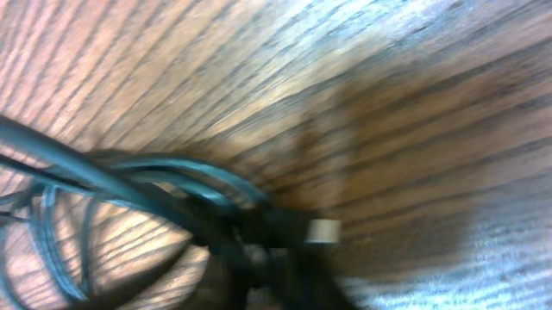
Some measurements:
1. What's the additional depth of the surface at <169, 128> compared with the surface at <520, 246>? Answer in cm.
Approx. 3.0 centimetres
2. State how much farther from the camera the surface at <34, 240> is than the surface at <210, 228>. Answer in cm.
Approx. 6.5 centimetres
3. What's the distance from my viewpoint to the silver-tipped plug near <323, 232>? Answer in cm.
Approx. 8.3 centimetres
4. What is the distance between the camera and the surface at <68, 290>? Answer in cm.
Approx. 15.1 centimetres
